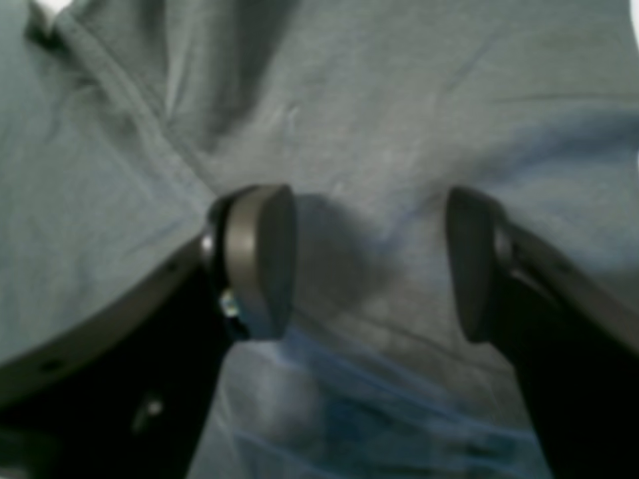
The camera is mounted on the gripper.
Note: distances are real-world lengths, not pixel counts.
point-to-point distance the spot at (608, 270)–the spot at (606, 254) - 0.5 cm
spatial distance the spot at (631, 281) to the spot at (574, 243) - 2.0 cm
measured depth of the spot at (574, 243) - 10.0 cm
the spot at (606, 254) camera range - 9.8 cm
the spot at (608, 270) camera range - 9.8 cm
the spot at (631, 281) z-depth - 9.7 cm
